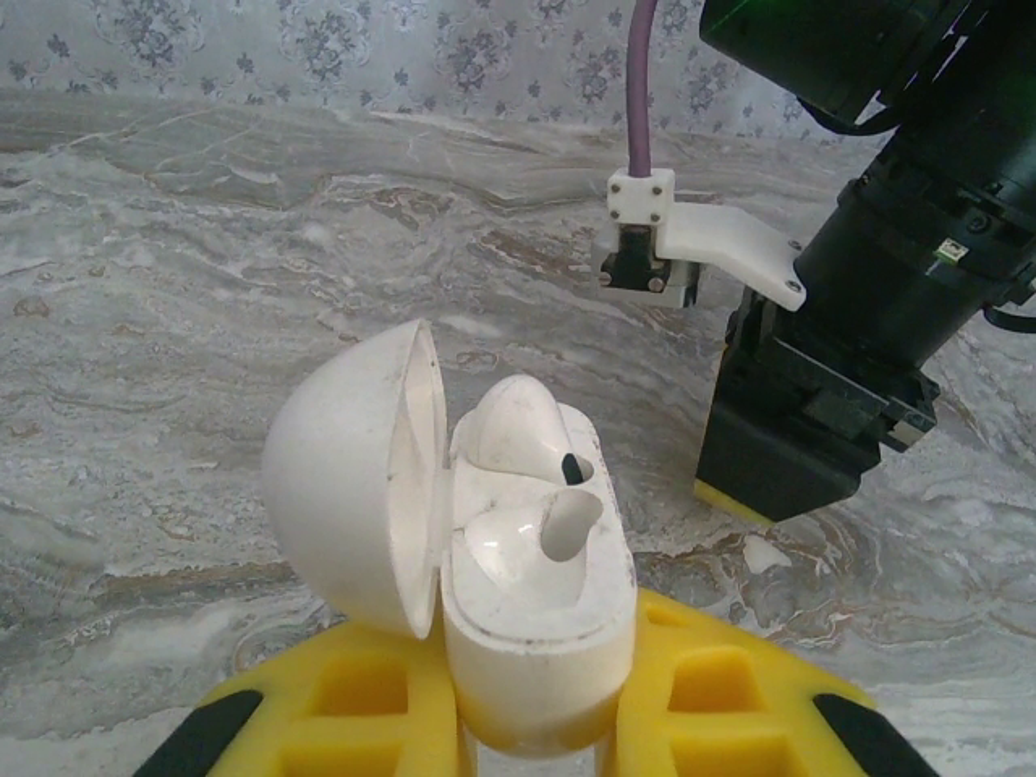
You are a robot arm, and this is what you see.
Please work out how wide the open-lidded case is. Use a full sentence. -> The open-lidded case is roughly 4.5 cm across.
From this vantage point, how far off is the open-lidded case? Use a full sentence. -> The camera is separated from the open-lidded case by 7.2 cm.
